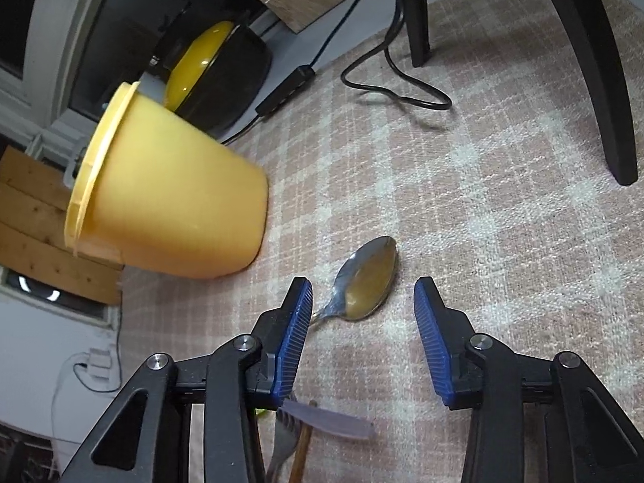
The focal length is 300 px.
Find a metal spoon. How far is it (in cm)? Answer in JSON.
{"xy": [365, 278], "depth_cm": 13.5}
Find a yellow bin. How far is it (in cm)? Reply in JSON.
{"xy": [162, 198], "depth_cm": 15.2}
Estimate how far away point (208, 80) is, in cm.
27.7
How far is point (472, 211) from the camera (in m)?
0.133
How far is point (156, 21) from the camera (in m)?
0.375
